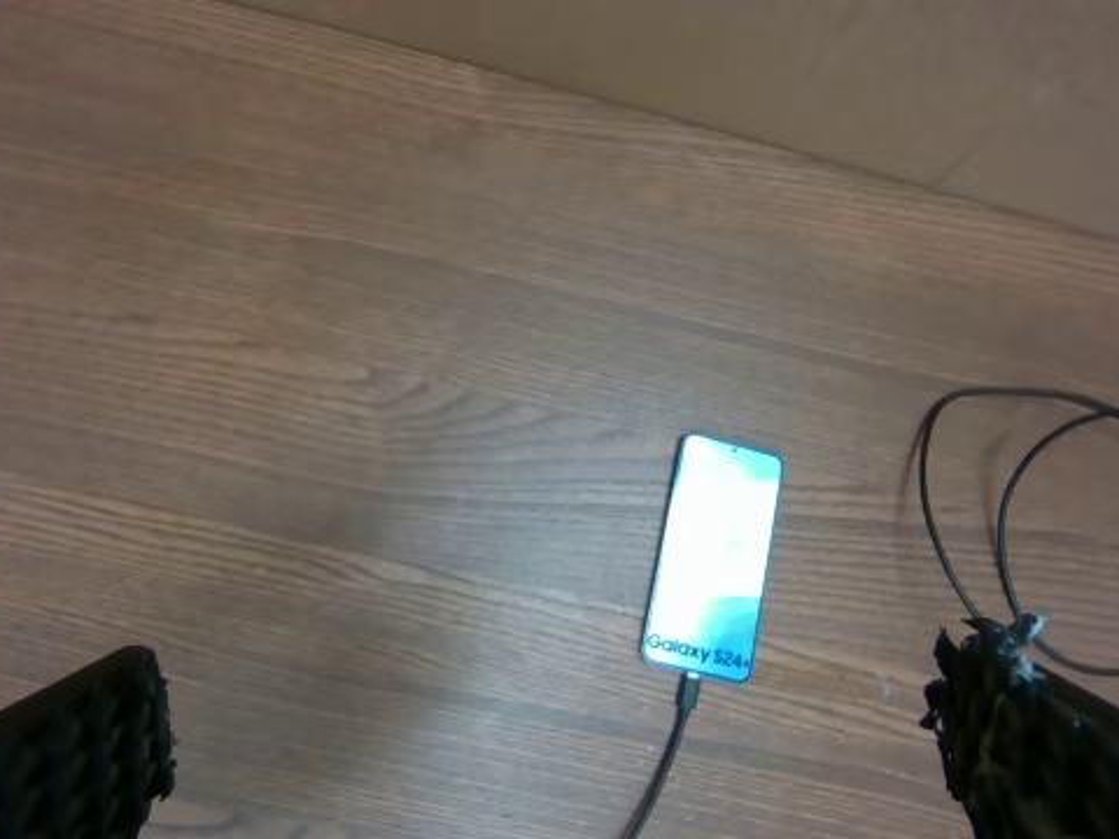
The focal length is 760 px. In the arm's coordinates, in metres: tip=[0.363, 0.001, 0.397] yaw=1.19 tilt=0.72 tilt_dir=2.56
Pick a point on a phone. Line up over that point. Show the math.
Phone: pixel (705, 607)
Where the gripper would land: (422, 624)
Gap right in the picture ≈ 0.186 m
Gap up in the picture ≈ 0.012 m
Picture right, in the arm's axes = (cos(yaw), sin(yaw)) = (cos(1.19), sin(1.19)) = (0.372, 0.928)
Picture up, in the arm's axes = (-sin(yaw), cos(yaw)) = (-0.928, 0.372)
Move = gap right · picture right + gap up · picture up = 0.186 · (0.372, 0.928) + 0.012 · (-0.928, 0.372) = (0.058, 0.177) m
Target = tip + move = (0.363, 0.001) + (0.058, 0.177) = (0.421, 0.178) m
Length of the move = √(0.058² + 0.177²) = 0.186 m
Lined up to begin with (within 0.02 m)? 0.186 ≥ 0.02, so no
